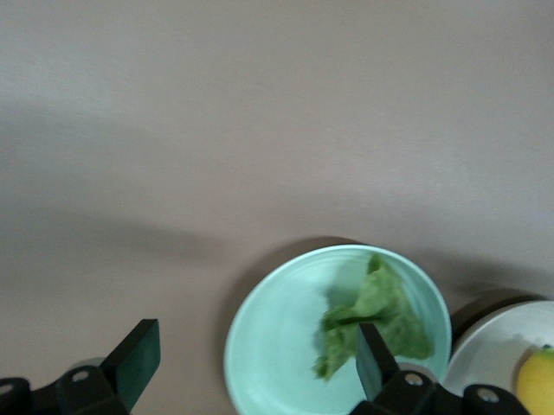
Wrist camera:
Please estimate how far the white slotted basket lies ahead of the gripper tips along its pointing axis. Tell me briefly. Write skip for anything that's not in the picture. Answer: skip
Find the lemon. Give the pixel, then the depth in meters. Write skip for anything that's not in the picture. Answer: (536, 380), 0.296 m
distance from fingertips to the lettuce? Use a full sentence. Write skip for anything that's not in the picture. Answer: The gap between the jaw tips and the lettuce is about 0.153 m.
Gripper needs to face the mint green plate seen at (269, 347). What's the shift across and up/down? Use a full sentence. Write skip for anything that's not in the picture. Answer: The in-plane displacement between the gripper axis and the mint green plate seen at (269, 347) amounts to 0.001 m right and 0.066 m down.
